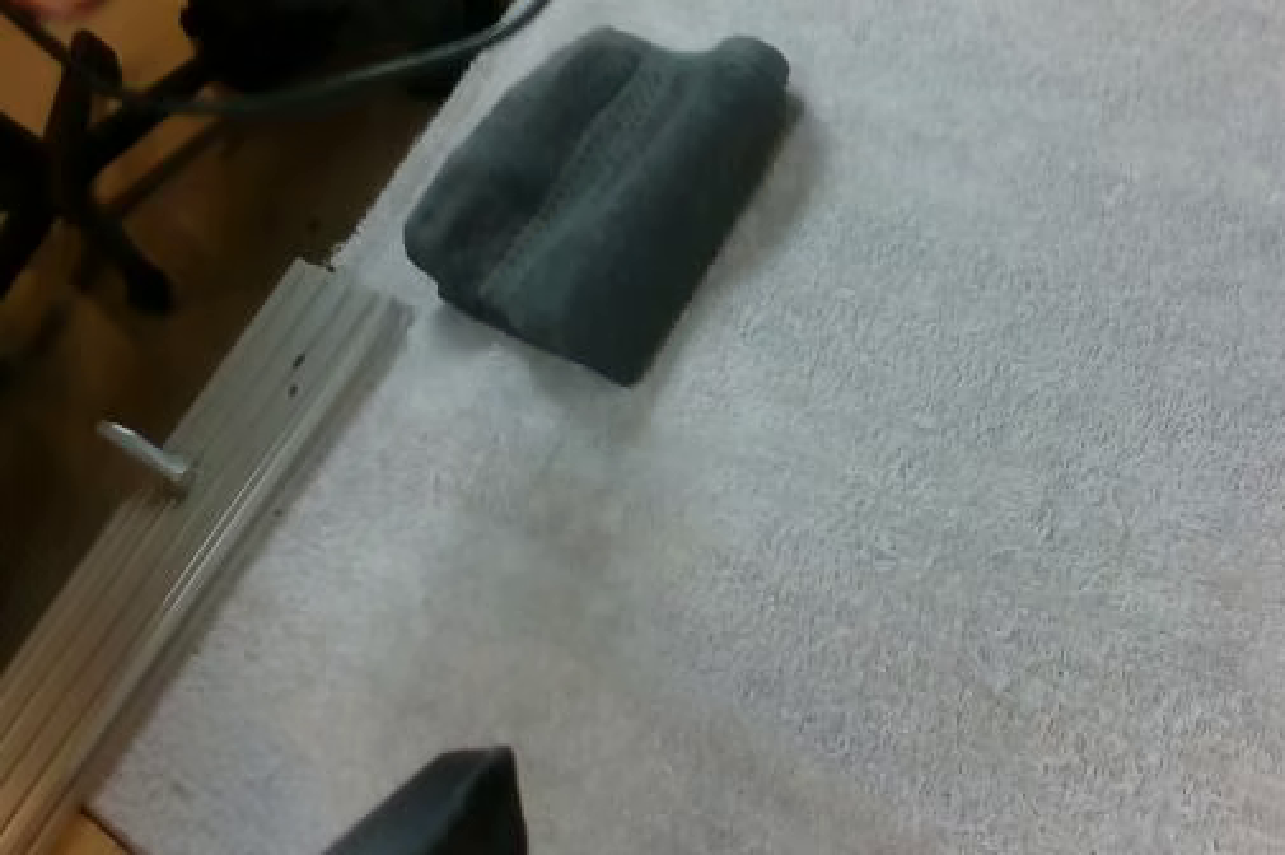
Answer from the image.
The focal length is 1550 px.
What's the minimum gripper opening that fits around the folded towel (centimeters)?
Roughly 11.4 cm
Please report the distance between the lens and the folded towel. (in centimeters)
Roughly 62.5 cm
At what distance from the camera does the metal rail appear (centimeters)?
Roughly 68.8 cm
